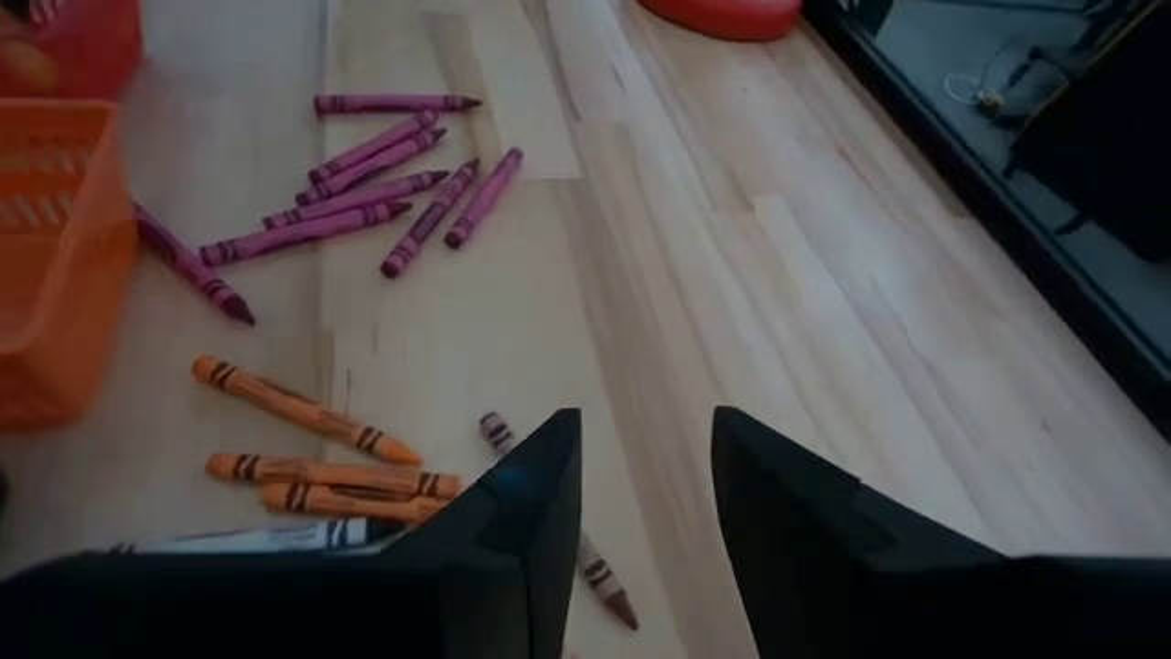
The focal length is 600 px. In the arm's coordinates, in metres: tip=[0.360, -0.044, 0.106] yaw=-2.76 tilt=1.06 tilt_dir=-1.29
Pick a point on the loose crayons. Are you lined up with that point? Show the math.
Loose crayons: at (355, 176)
Spot straight below the gripper: (560, 607)
Gap right in the picture ≈ -0.112 m
Gap up in the picture ≈ 0.189 m
Picture right, in the arm's axes = (cos(yaw), sin(yaw)) = (cos(-2.76), sin(-2.76)) = (-0.928, -0.372)
Picture up, in the arm's axes = (-sin(yaw), cos(yaw)) = (0.372, -0.928)
Move = gap right × picture right + gap up × picture up = -0.112 × (-0.928, -0.372) + 0.189 × (0.372, -0.928) = (0.174, -0.134) m
New position = tip + move = (0.360, -0.044) + (0.174, -0.134) = (0.534, -0.178) m
Length of the move = √(0.174² + (-0.134)²) = 0.220 m
Lined up (within 0.02 m)? 0.220 ≥ 0.02, so no
